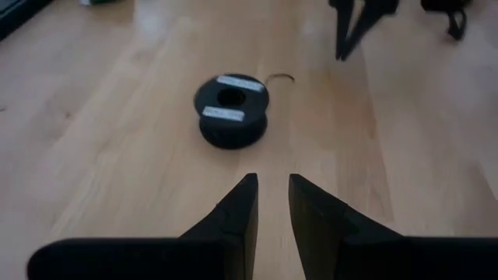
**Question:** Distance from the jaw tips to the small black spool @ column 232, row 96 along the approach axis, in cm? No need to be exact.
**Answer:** Approx. 14 cm

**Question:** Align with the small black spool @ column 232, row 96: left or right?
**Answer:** Left

